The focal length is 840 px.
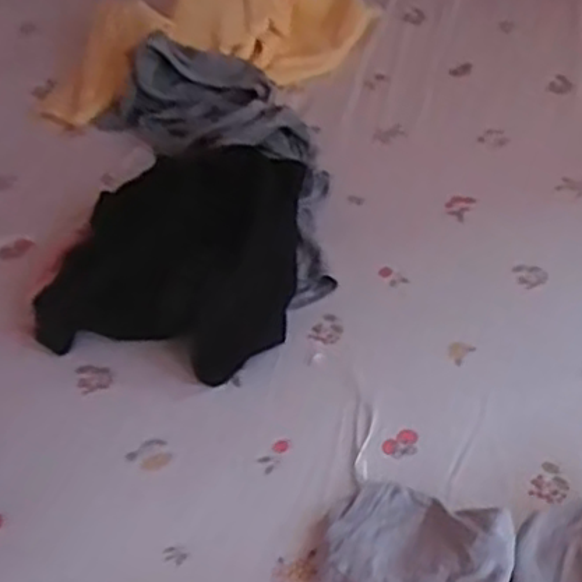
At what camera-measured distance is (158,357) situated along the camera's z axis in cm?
75.8

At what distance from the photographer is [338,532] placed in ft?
1.863

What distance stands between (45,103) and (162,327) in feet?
1.186

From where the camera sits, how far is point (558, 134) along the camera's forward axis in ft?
2.868

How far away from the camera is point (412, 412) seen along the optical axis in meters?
0.658

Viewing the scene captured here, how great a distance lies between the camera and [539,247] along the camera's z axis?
2.500 ft

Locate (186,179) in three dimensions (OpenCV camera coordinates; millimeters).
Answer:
(-93, -100, 865)

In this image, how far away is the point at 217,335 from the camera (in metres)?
0.713

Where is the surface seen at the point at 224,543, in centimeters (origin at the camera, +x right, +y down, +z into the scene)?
(-4.8, 17.9, 59.8)

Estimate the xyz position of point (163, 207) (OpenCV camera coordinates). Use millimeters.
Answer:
(-109, -70, 826)

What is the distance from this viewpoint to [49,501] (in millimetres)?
643

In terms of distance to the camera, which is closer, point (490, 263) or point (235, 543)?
point (235, 543)

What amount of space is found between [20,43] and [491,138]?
1.977 feet

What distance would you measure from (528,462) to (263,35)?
614 millimetres

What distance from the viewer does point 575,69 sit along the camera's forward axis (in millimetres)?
952

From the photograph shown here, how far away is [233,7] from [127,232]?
0.345m

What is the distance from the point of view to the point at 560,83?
940mm

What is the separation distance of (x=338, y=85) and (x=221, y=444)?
1.636ft

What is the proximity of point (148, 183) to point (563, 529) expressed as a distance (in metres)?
0.521
